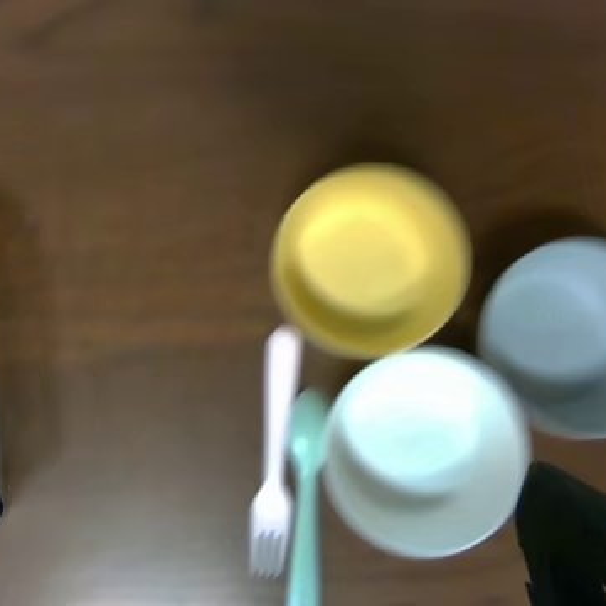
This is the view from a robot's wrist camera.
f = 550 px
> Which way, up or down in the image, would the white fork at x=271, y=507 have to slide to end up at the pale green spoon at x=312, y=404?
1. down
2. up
2.
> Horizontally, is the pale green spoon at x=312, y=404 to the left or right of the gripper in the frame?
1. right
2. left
1.
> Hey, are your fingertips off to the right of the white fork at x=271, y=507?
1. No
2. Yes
1.
